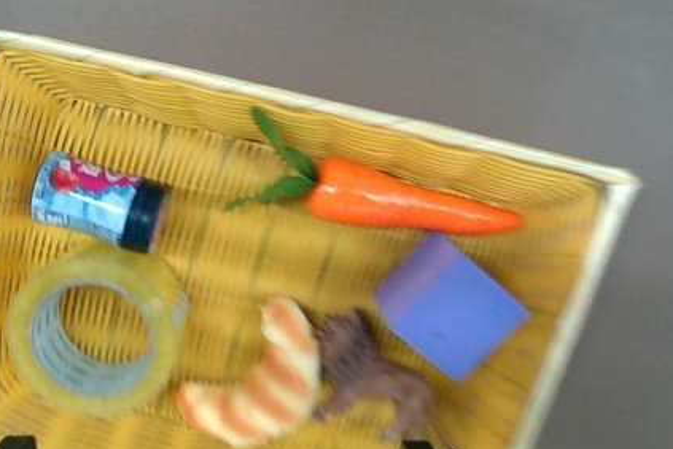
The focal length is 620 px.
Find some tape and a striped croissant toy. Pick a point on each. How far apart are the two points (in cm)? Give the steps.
Tape: pixel (78, 382), depth ≈ 41.6 cm
Striped croissant toy: pixel (272, 402), depth ≈ 41.5 cm
Offset across the image ≈ 13.2 cm
Depth offset = 41.6 - 41.5 = 0.1 cm
Distance = sqrt(offset across the image^2 + depth offset^2) = sqrt(13.2^2 + 0.1^2) = 13.2 cm
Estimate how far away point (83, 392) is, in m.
0.408
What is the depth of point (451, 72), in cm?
40.1
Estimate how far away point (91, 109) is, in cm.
40.9
